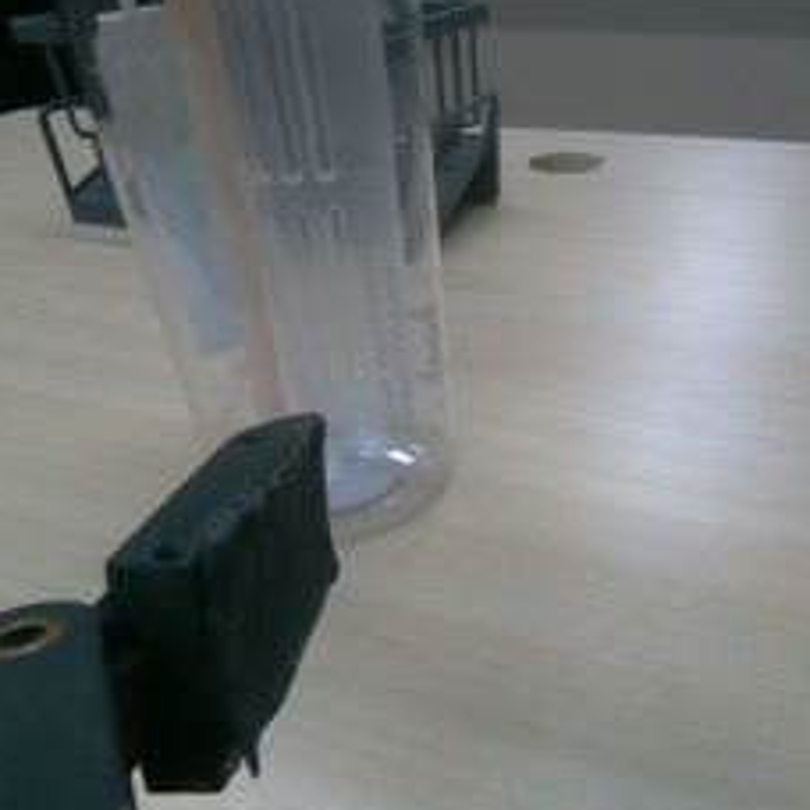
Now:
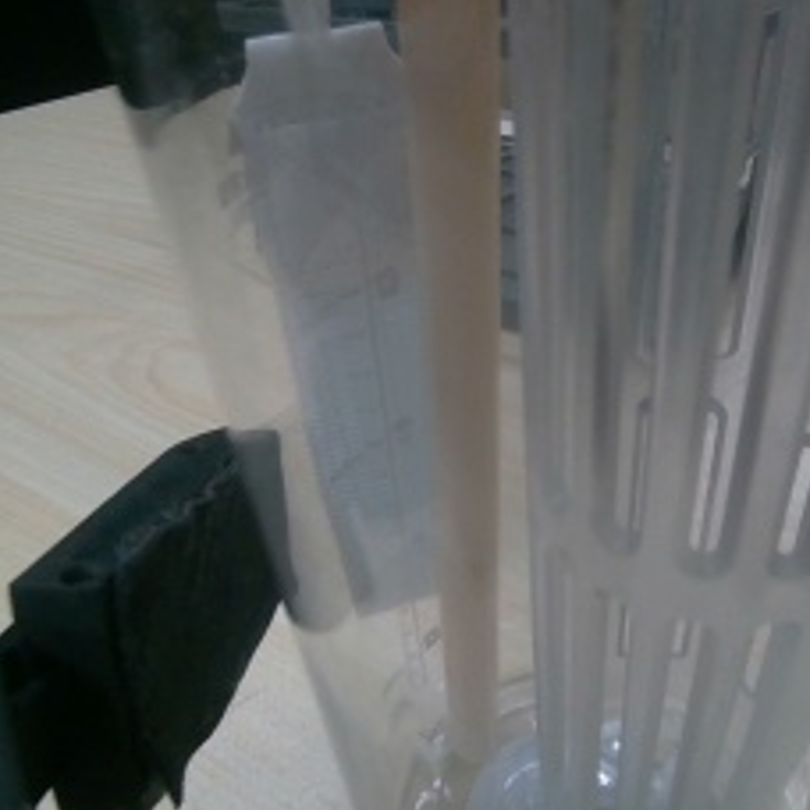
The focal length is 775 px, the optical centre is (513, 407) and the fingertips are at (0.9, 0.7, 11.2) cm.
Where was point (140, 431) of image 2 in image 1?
[38, 338]
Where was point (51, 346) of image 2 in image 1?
out of view
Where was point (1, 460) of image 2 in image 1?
out of view
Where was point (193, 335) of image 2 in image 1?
[71, 283]
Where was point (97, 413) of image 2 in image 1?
[0, 332]
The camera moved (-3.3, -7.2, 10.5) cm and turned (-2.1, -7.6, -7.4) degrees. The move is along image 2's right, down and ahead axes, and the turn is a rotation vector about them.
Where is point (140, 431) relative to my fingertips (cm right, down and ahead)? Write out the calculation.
Same point in image 1: (38, 338)
Lens distortion: small
With the camera's turn undone = (38, 338) rotated by (2.1, 7.6, 7.4) degrees = (181, 264)
Shift in y = 264 - 431 = -167 px
Pixels from centre = 264 - 407 = -143 px
Depth = (focal length · move down - pixels from centre · move ahead) / shift = (775 · (-7.2) - (-143) · 10.5) / (-167) = (-5580 - (-1501.5)) / (-167) = -4078.5 / (-167) = 24.4 cm
Right of the camera = (x - centre x) · depth / focal length = (140 - 513) · 24.4 / 775 = -11.7 cm
Down from the camera = (y - centre y) · depth / focal length = (431 - 407) · 24.4 / 775 = 0.8 cm
From the fingertips = (right, down, depth) - fingertips = (-11.7, 0.8, 24.4) - (0.9, 0.7, 11.2) = (-12.6, 0.1, 13.2) cm
If I closed now, would that point be between the fingertips? no
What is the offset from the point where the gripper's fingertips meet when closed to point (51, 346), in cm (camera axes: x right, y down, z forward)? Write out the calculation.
Same point in image 1: out of view, so can't triangulate
Estimated depth ≈ 28.3 cm
Right of the camera = (x - centre x) · depth / focal length = (51 - 513) · 28.3 / 775 = -16.9 cm
Down from the camera = (y - centre y) · depth / focal length = (346 - 407) · 28.3 / 775 = -2.2 cm
From the fingertips = (right, down, depth) - fingertips = (-16.9, -2.2, 28.3) - (0.9, 0.7, 11.2) = (-17.8, -2.9, 17.1) cm
If I closed now, would that point be between the fingertips? no
